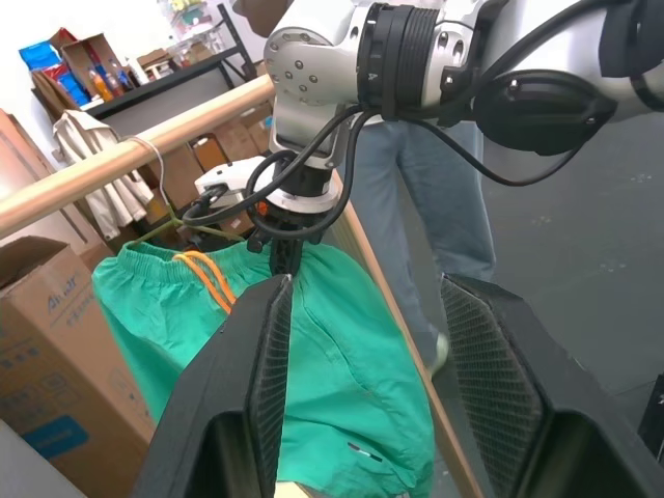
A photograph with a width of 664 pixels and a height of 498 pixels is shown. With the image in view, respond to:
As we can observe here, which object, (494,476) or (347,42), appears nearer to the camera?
(494,476)

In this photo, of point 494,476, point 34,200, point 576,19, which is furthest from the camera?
point 34,200

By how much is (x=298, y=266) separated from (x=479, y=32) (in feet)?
0.729

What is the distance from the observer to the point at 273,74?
282mm

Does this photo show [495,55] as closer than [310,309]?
Yes

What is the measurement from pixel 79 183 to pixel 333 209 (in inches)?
8.24

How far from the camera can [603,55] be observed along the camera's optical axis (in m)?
0.206

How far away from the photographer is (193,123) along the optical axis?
376 mm

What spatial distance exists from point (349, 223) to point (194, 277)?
8.59 inches

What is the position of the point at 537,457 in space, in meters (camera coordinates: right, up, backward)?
(0.034, -0.034, -0.066)

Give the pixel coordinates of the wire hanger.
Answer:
[176, 221]

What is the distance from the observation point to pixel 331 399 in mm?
355

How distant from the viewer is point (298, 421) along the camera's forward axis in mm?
357

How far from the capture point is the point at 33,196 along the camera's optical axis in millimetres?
317

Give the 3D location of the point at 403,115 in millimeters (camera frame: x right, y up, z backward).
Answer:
(47, 90, -270)

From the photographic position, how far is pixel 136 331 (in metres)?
0.327

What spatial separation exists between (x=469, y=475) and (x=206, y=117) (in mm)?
740

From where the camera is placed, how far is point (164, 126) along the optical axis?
360 mm
